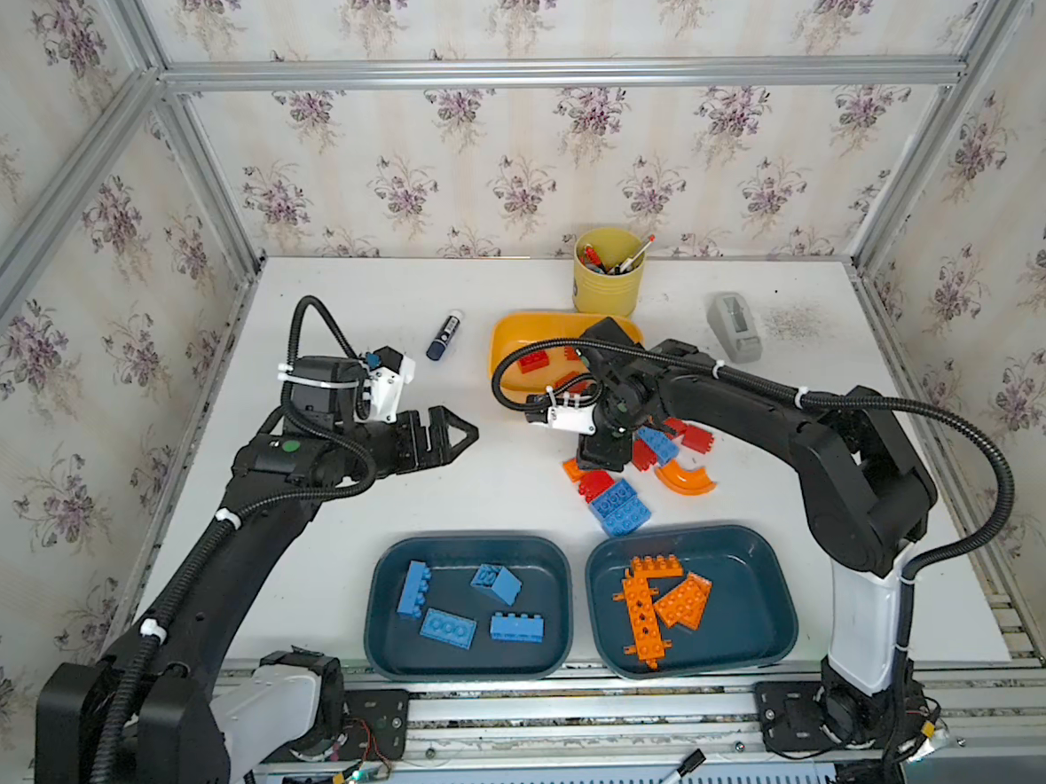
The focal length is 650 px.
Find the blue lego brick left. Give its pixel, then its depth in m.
(436, 624), 0.806 m
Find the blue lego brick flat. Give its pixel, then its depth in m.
(411, 599), 0.802 m
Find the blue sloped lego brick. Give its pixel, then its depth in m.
(501, 583), 0.823 m
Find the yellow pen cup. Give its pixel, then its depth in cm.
(609, 262), 110.1 cm
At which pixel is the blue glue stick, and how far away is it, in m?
(444, 333), 1.099 m
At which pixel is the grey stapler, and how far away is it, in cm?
(728, 312), 111.7 cm
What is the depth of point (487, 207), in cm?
118.8
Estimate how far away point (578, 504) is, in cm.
91.8
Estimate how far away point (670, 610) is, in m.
0.81
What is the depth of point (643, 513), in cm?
90.3
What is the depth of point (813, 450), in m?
0.51
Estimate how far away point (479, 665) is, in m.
0.79
